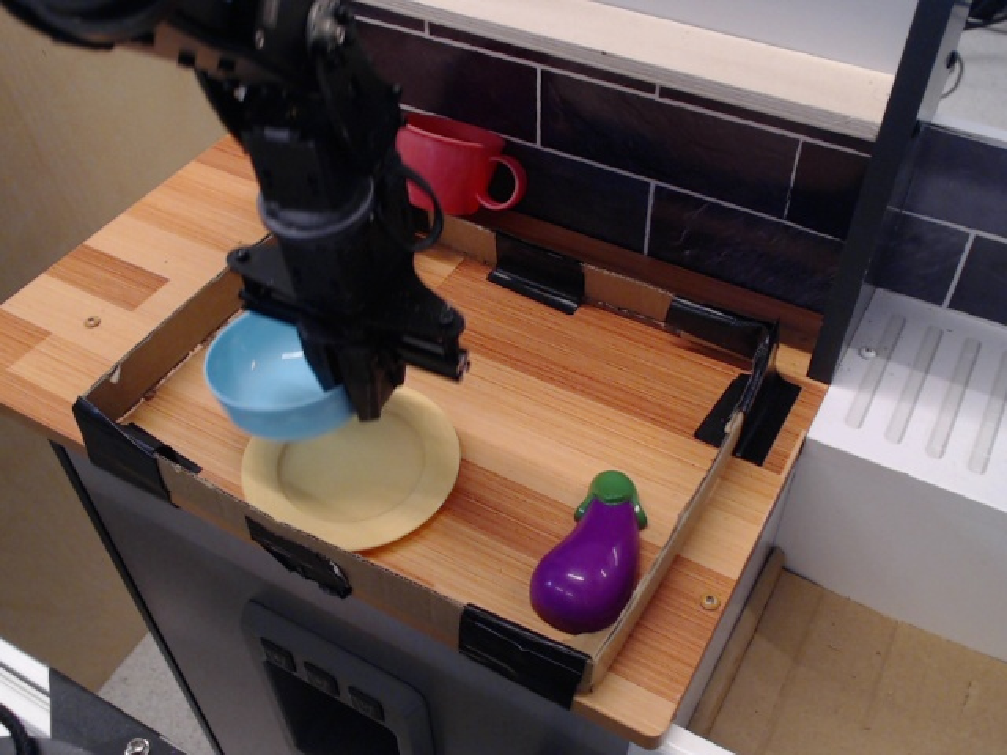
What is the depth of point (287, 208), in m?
0.320
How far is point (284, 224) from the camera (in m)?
0.318
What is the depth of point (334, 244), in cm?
32.4
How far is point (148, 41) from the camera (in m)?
0.234
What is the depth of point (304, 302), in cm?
35.9
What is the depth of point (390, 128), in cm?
32.3
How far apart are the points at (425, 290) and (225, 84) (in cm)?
10.7
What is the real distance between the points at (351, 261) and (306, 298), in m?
0.033
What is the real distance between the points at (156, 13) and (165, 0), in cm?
0.3
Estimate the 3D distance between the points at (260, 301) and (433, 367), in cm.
7.9
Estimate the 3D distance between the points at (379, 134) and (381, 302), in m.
0.066
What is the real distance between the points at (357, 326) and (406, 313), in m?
0.031
